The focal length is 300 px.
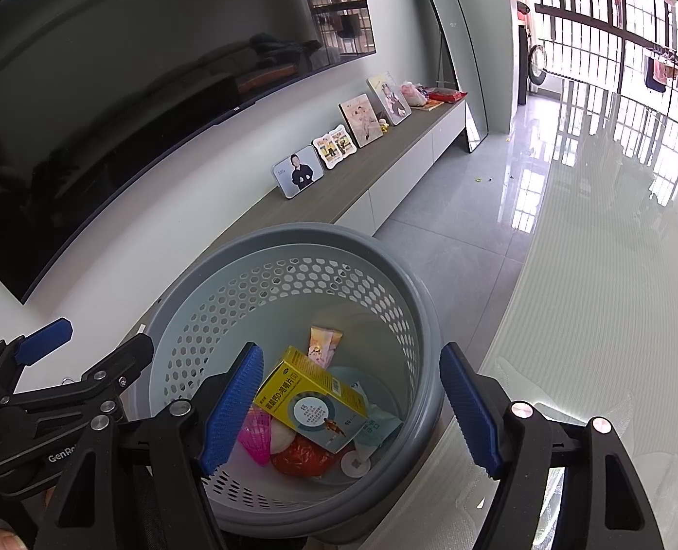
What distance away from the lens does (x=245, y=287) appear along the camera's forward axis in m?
0.32

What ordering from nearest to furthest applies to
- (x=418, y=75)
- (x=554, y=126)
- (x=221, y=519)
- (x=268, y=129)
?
1. (x=221, y=519)
2. (x=268, y=129)
3. (x=418, y=75)
4. (x=554, y=126)

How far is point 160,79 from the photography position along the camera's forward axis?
0.48m

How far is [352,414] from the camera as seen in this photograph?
0.30 metres

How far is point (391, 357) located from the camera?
0.30 m

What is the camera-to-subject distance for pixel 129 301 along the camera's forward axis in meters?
0.69

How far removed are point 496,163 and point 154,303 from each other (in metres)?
1.83

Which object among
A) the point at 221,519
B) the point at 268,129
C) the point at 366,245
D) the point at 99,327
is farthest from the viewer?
the point at 268,129

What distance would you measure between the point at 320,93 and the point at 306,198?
44.5 cm

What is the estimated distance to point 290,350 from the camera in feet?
1.11

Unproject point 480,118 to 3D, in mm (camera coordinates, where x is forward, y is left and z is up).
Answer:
(1695, -964, 1088)

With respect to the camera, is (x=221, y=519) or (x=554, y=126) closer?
(x=221, y=519)

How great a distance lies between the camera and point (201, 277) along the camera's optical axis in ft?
0.92

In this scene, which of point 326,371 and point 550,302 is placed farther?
point 326,371

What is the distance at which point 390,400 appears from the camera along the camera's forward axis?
32.6 centimetres

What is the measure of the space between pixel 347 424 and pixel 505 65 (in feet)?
7.25

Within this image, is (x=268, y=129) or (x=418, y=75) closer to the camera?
(x=268, y=129)

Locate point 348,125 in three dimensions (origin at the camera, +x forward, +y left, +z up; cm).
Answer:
(101.9, -3.3, 55.8)

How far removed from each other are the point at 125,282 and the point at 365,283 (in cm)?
72.1

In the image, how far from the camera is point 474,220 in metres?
1.24

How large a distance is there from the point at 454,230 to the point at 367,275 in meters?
1.09

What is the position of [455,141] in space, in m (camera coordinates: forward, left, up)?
(1.649, -0.729, 0.846)

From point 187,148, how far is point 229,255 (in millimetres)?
601
